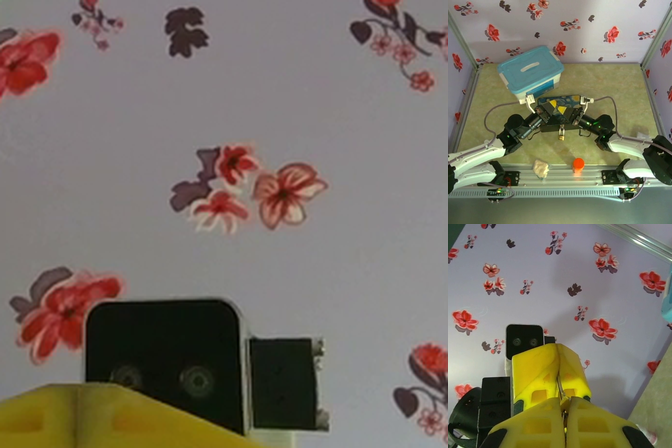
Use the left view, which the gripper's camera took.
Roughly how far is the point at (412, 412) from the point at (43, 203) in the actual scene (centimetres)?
approximately 38.9cm
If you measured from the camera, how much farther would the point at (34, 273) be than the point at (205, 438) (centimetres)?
approximately 69.2cm
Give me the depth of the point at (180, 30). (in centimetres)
approximately 78.9cm
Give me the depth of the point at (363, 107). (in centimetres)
approximately 75.5cm
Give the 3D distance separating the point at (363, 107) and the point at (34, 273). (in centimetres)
approximately 36.1cm
